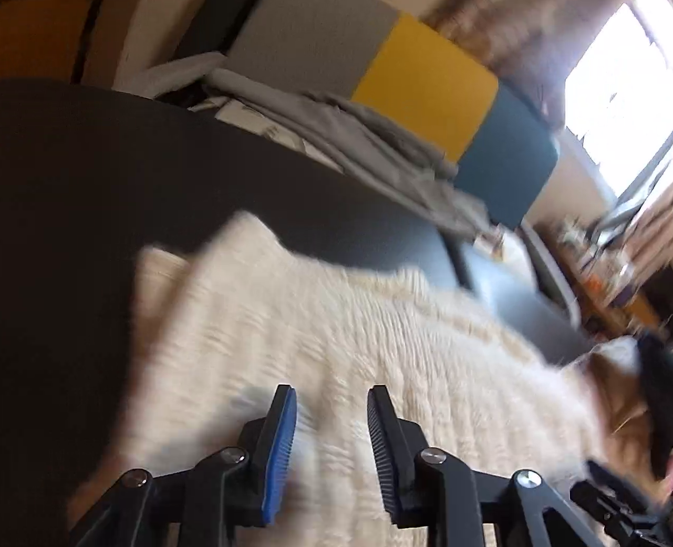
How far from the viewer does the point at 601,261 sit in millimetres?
1168

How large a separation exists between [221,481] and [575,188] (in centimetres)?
179.6

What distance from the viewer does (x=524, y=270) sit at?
884 mm

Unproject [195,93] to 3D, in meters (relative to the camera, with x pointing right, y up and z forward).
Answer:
(-0.349, 0.464, 0.667)

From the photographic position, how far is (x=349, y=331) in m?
0.178

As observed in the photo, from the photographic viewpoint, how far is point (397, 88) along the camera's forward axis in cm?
81.2

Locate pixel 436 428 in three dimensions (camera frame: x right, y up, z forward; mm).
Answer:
(56, -84, 156)

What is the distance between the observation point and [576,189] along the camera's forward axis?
1267 millimetres

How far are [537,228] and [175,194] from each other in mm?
1651

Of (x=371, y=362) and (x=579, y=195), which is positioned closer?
(x=371, y=362)

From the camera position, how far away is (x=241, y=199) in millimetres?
272

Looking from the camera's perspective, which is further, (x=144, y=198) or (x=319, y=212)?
(x=319, y=212)

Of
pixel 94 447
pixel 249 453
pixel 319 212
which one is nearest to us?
pixel 249 453

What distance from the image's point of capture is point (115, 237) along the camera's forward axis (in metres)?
0.176

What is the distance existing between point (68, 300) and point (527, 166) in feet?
4.065

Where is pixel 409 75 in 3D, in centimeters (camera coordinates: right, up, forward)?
(21.0, 58.0, 79.5)

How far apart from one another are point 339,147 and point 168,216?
0.542 m

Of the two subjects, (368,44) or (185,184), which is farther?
(368,44)

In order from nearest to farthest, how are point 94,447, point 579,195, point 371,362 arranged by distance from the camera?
point 94,447
point 371,362
point 579,195

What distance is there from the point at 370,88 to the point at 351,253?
730 millimetres

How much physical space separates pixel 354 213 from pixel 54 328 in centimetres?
30.8

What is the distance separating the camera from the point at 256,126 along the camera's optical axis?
0.604 metres

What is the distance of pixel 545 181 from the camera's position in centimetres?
99.6
